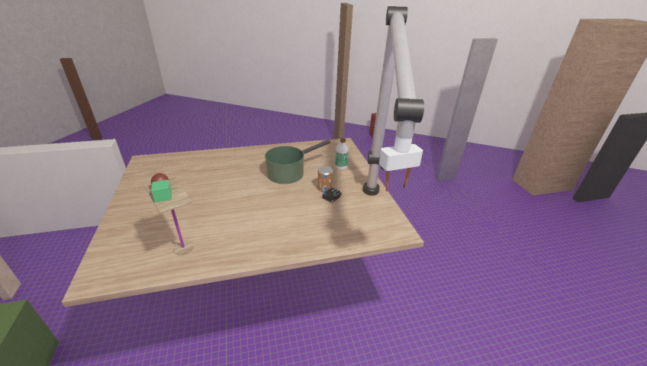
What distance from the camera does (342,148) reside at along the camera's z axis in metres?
1.719

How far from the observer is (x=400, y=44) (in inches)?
39.34

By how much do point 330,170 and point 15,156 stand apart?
193.5 centimetres

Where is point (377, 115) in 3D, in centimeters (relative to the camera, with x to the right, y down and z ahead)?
(22.6, -28.4, 136.8)

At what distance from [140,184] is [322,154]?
96.8 cm

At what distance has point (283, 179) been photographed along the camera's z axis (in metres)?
1.628

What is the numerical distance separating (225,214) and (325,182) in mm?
481

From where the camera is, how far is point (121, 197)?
1509 mm

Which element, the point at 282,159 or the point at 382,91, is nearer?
the point at 382,91

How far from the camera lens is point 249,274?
1.185 meters

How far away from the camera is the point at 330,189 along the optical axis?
1.566 meters

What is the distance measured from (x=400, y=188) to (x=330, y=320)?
56.84 inches

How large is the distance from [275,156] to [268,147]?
0.785 ft

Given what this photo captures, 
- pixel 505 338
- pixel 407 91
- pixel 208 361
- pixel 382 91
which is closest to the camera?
pixel 407 91

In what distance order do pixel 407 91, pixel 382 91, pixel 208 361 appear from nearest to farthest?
pixel 407 91 < pixel 382 91 < pixel 208 361

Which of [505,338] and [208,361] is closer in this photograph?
[208,361]

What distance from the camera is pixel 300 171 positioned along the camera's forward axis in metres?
1.662

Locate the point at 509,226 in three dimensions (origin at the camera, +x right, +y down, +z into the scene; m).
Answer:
(1.422, 0.330, 2.485)

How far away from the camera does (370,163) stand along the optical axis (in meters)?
1.499

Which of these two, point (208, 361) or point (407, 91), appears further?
point (208, 361)

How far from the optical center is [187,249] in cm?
124.0

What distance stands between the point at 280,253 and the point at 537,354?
145.0 centimetres

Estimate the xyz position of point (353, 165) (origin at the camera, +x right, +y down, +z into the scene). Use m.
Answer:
(0.169, -0.101, 1.823)
